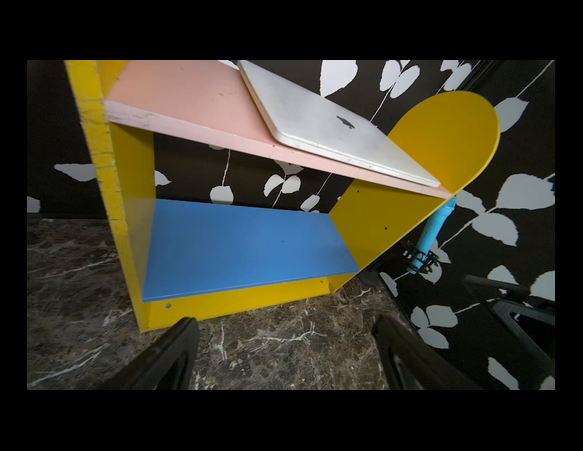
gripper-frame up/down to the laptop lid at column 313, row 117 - Up: 9.1 cm
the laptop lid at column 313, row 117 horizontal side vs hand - Right
